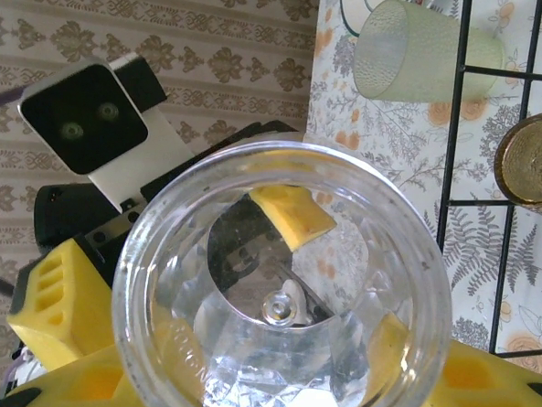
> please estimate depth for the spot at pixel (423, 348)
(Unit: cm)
about 6.5 centimetres
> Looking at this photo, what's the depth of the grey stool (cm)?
I can't answer that: there isn't a grey stool in the photo.
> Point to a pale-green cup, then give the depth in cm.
(426, 48), 26.8 centimetres
